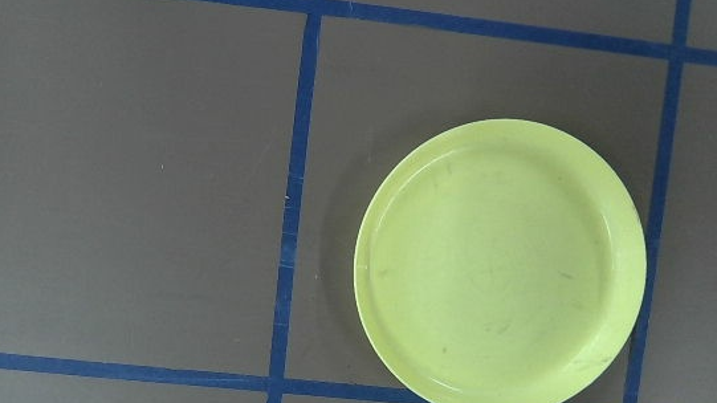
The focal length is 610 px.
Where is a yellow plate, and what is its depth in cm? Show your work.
Position in the image: (500, 253)
Edge pixels: (354, 268), (644, 268)
Apparent size = 644 - 354 = 290 px
Real size ≈ 18.4 cm
Distance from the camera = focal length · real size / apparent size = 610 · 18.4 / 290 = 38.7 cm
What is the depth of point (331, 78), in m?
0.378
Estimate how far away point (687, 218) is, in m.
0.398
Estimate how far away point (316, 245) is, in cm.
38.6
